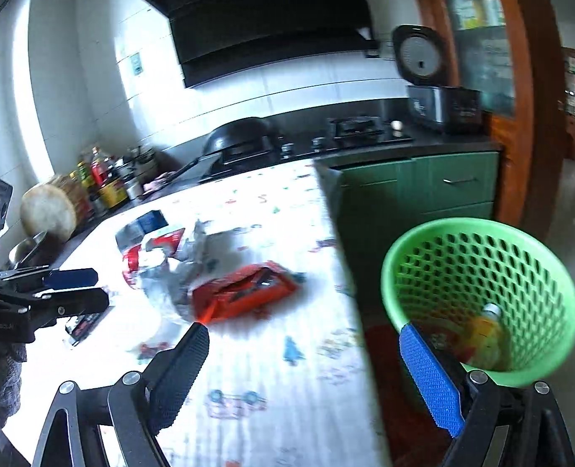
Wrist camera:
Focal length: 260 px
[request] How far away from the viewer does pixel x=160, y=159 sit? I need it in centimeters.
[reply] 121.6 cm.
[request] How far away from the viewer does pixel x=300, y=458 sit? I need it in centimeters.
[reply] 12.3 cm.
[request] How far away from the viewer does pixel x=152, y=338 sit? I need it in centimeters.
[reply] 25.1 cm.
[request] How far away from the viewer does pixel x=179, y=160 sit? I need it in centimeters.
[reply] 122.8 cm.
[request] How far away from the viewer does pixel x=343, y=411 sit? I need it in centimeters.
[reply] 14.8 cm.
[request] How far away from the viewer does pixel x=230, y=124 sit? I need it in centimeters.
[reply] 93.1 cm.
